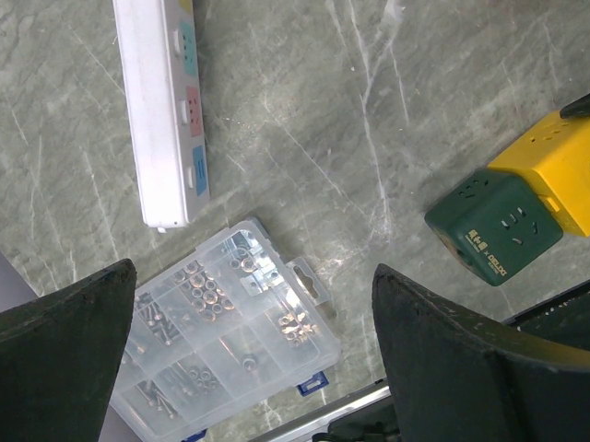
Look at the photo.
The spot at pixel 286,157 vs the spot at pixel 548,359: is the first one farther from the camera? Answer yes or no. Yes.
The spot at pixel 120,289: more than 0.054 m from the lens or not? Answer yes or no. Yes.
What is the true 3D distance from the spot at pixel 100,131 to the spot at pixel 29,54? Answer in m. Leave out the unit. 0.080
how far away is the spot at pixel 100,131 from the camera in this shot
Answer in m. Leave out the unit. 0.318
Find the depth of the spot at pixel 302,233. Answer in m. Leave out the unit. 0.334
